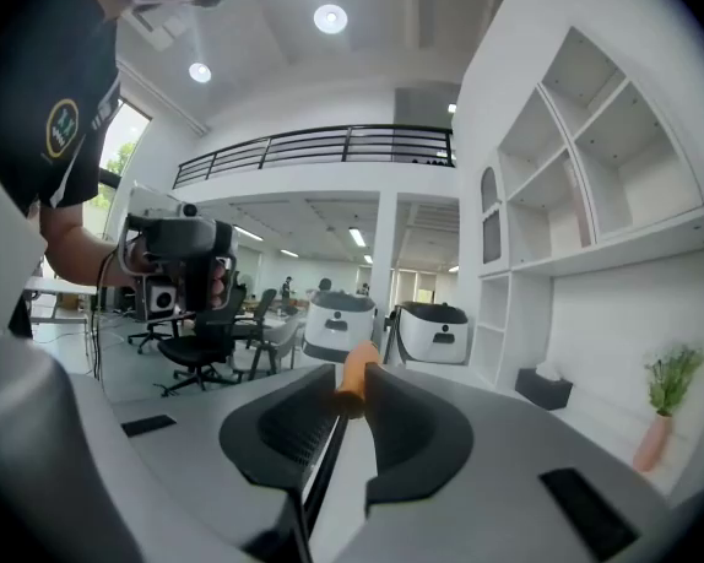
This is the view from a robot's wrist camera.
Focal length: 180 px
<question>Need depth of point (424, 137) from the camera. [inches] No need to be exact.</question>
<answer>That's 83 in.</answer>
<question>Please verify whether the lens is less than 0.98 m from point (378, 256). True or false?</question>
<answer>false</answer>
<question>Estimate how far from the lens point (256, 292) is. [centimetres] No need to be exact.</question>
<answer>It's 613 cm away.</answer>
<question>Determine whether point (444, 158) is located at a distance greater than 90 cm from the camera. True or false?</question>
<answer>true</answer>
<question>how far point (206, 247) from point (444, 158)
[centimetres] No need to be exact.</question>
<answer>286 cm</answer>
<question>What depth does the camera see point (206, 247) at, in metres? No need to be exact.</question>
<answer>Point (206, 247) sits about 0.12 m away.</answer>
